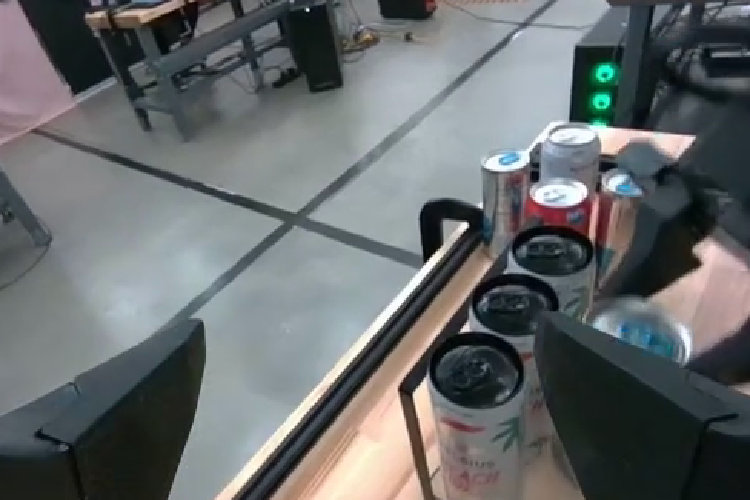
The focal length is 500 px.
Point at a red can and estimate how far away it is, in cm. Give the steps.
Pixel: (558, 206)
Edges: (529, 194), (591, 210)
Size in pixels = sqrt((591 - 529)^2 + (210 - 194)^2) = 64 px
Actual size: about 6.3 cm
Depth = focal length * actual size / size in pixels = 500 * 6.3 / 64 = 49.2 cm
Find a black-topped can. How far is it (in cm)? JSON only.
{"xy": [550, 254], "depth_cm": 35.0}
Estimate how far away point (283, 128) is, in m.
3.233
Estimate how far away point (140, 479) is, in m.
0.077
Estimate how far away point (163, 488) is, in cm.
8.6
